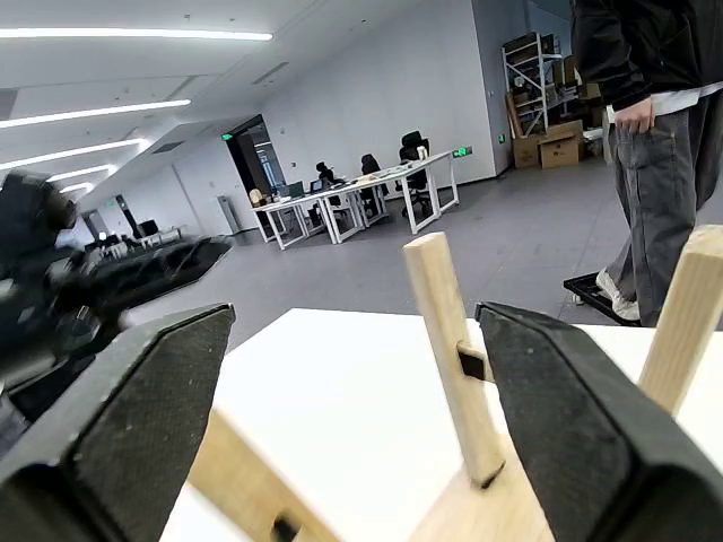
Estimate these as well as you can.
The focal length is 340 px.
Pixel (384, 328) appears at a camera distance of 66.6 cm.
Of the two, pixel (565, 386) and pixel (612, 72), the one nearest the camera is pixel (565, 386).
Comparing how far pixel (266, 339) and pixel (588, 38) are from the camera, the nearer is pixel (266, 339).
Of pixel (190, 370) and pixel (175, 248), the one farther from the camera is pixel (175, 248).
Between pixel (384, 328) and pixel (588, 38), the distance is 103.4 cm.
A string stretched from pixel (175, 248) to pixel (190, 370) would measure 14.8 cm.
